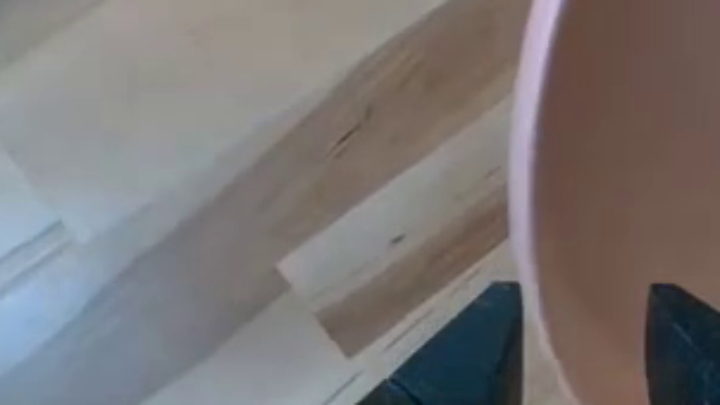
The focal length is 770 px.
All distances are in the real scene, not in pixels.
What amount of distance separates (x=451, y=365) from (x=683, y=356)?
28 mm

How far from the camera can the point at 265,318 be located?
29.1cm

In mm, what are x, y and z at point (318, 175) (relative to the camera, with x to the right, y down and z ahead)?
(-14, -10, 294)

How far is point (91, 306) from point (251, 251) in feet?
0.182

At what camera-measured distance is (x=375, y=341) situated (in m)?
0.292

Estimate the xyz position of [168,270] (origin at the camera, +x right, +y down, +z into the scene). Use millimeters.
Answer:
(-65, 24, 291)

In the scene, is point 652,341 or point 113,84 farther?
point 113,84

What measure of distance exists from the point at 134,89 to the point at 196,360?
0.098 metres

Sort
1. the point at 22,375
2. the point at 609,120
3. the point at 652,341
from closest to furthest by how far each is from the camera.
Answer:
the point at 652,341
the point at 609,120
the point at 22,375

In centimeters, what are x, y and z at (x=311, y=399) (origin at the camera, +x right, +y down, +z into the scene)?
(-1.6, 7.1, 29.0)

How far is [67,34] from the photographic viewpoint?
0.294 metres

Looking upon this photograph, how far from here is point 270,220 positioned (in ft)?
0.961

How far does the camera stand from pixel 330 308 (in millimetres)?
292

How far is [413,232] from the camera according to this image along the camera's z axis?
11.55 inches

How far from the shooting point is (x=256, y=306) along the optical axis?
0.291 m

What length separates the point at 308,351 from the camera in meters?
0.291

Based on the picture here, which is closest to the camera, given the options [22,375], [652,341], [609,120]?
[652,341]

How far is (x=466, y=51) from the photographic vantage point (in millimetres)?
297

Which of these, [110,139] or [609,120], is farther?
[110,139]

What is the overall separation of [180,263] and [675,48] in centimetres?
20.8

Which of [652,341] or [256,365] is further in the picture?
[256,365]

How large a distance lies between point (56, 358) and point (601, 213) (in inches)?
8.67

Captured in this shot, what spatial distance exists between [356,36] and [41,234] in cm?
12.8
